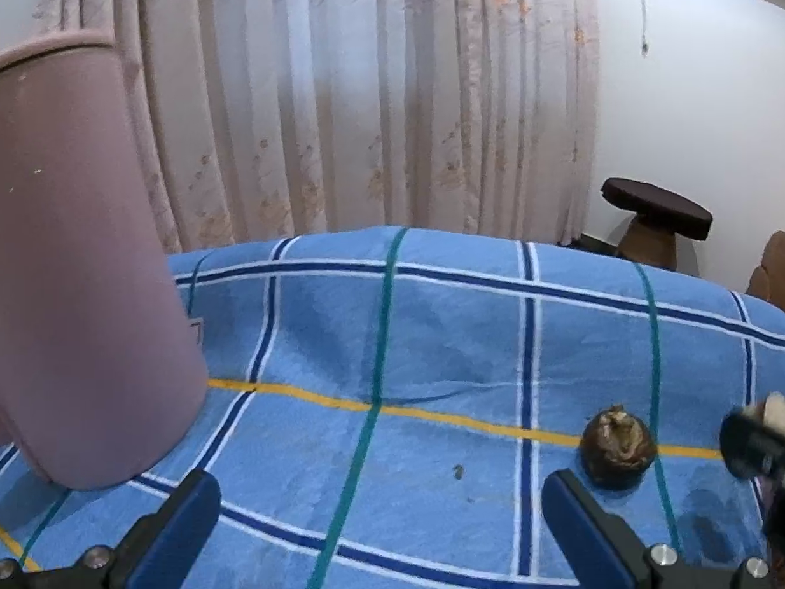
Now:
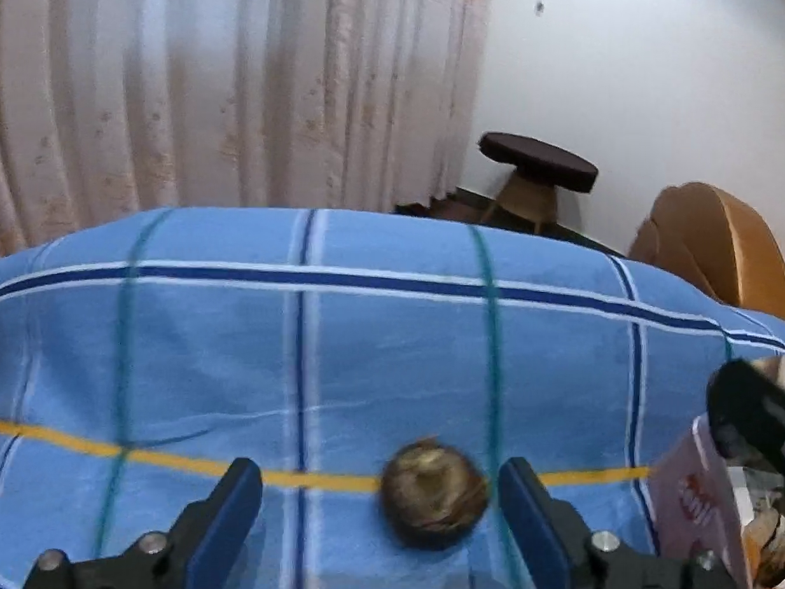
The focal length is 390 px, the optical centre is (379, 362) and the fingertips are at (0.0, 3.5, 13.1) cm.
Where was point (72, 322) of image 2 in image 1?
[327, 303]
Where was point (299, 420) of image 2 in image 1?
[525, 390]
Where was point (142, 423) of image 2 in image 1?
[396, 385]
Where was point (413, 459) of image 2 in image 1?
[610, 416]
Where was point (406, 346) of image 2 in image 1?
[600, 344]
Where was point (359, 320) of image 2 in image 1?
[569, 323]
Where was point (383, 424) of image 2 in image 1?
[583, 398]
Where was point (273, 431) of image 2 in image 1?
[506, 397]
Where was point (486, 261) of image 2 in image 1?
[649, 288]
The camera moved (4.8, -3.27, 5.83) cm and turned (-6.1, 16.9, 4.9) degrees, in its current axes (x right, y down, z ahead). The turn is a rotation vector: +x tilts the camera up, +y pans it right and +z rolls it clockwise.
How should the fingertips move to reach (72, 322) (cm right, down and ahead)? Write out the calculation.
Match in image 1: (327, 303)
Lens distortion: too large to triangulate
Depth ≈ 14.0 cm
Right of the camera ≈ -14.4 cm
Down from the camera ≈ -1.9 cm
From the fingertips = (right, down, depth) - fingertips = (-14.4, -1.9, 14.0) - (0.0, 3.5, 13.1) = (-14.4, -5.4, 0.9) cm
Between the fingers? no
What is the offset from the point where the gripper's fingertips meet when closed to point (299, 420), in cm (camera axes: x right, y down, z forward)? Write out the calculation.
Match in image 1: (525, 390)
Lens distortion: too large to triangulate
Depth ≈ 14.6 cm
Right of the camera = (x - centre x) × depth / focal length = (299 - 379) × 14.6 / 390 = -3.0 cm
Down from the camera = (y - centre y) × depth / focal length = (420 - 362) × 14.6 / 390 = 2.2 cm
From the fingertips = (right, down, depth) - fingertips = (-3.0, 2.2, 14.6) - (0.0, 3.5, 13.1) = (-3.0, -1.3, 1.5) cm
Between the fingers? no
